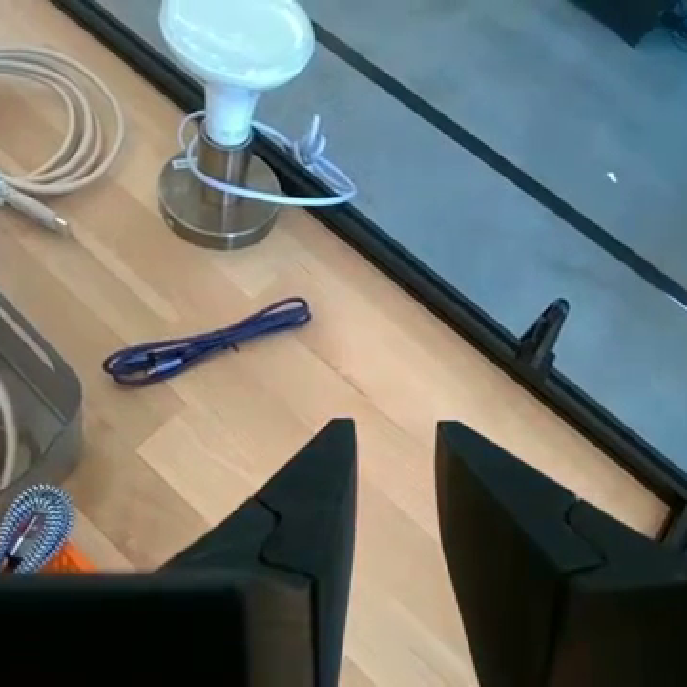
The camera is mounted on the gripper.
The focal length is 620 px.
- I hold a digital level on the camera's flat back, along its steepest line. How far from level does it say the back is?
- ~32 deg
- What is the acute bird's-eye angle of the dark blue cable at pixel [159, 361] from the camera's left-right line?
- ~30 deg
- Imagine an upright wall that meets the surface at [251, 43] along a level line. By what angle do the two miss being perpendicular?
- ~9 deg
